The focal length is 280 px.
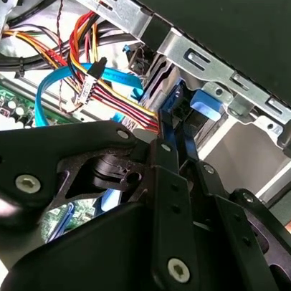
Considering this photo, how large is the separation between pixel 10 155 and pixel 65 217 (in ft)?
1.080

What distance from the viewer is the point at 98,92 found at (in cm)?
15.0

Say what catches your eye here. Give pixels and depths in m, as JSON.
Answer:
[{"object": "blue carrier", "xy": [196, 108], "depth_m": 0.147}]

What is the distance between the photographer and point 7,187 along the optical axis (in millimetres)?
67

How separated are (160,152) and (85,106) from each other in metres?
0.217

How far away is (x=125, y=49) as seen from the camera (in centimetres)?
28.2

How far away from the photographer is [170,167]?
108 mm

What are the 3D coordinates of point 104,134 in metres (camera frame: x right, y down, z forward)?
(-0.015, -0.004, 0.107)

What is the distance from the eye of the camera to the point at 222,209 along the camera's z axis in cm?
9.4

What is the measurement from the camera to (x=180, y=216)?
8.2 cm

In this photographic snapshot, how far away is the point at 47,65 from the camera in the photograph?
0.243 meters

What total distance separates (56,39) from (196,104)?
176 mm

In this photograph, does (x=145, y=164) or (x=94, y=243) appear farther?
(x=145, y=164)

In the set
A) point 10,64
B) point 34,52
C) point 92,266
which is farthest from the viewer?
point 34,52

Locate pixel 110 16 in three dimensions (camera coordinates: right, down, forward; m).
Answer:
(-0.015, -0.053, 0.118)

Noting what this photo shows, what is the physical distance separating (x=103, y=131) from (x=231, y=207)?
54 mm

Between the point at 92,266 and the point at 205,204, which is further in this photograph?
the point at 205,204

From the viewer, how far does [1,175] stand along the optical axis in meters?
0.069
